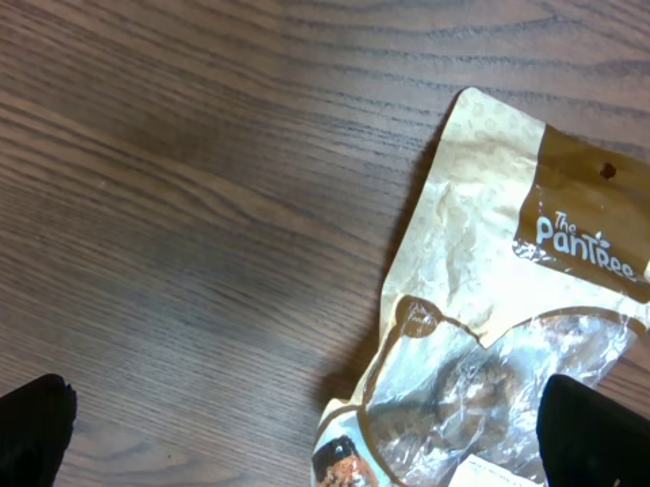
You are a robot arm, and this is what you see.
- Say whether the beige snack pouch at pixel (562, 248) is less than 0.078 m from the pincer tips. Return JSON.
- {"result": false}
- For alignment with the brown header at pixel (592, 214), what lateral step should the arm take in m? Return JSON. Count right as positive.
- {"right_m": 0.133}
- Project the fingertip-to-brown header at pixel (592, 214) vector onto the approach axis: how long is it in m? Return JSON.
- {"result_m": 0.112}
